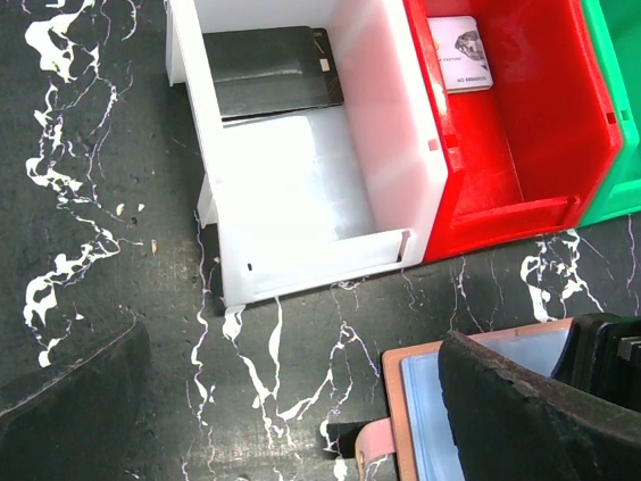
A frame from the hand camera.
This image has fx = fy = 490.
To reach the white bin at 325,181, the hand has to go right.
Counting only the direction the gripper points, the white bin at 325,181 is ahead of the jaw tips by 7 in.
